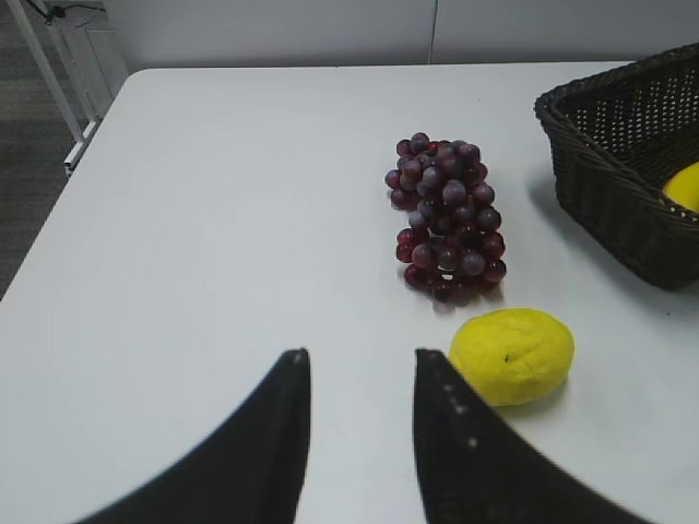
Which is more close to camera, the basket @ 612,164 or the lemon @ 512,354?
The lemon.
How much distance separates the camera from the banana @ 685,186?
About 411mm.
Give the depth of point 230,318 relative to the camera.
About 412mm.
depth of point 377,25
About 642mm.
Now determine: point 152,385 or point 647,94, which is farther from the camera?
Point 647,94.
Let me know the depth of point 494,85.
About 615mm.
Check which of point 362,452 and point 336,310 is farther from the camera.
Point 336,310.
